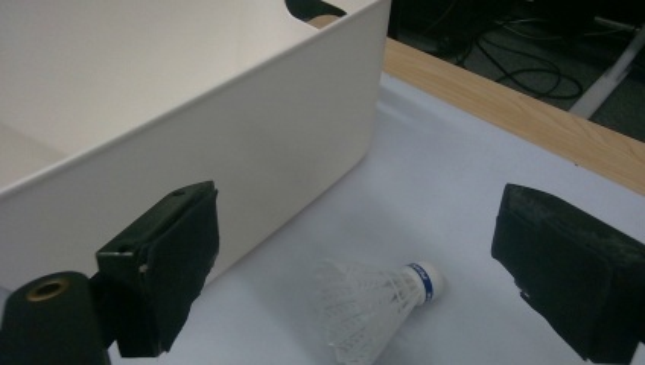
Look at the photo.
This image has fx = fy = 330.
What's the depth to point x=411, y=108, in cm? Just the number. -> 34.2
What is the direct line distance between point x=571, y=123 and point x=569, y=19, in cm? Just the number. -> 145.9
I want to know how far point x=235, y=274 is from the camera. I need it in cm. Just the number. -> 23.6
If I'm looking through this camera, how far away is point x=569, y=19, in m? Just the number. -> 1.399
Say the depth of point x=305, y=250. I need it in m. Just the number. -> 0.246
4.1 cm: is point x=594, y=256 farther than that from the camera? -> Yes.
